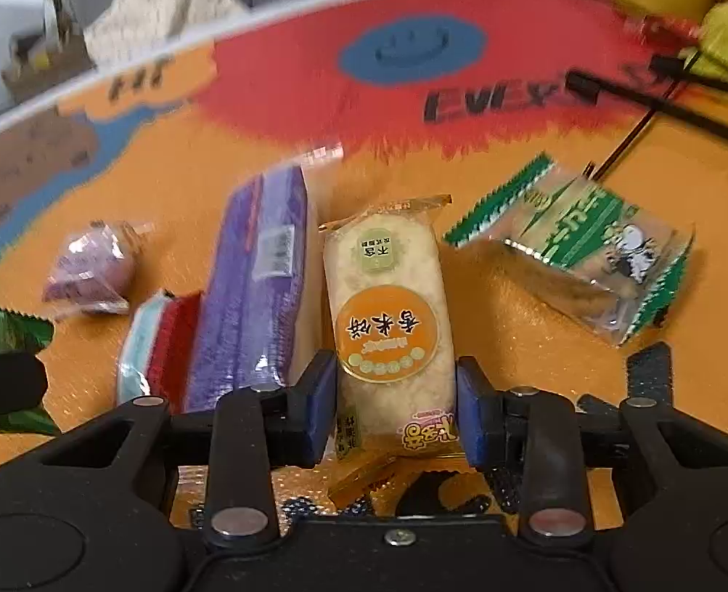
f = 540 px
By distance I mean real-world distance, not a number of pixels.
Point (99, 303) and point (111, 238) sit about 3 centimetres from each other.
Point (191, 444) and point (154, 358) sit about 11 centimetres from each other.
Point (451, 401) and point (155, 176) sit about 24 centimetres from each other.
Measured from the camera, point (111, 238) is 24 centimetres away.
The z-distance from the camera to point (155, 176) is 30 centimetres.
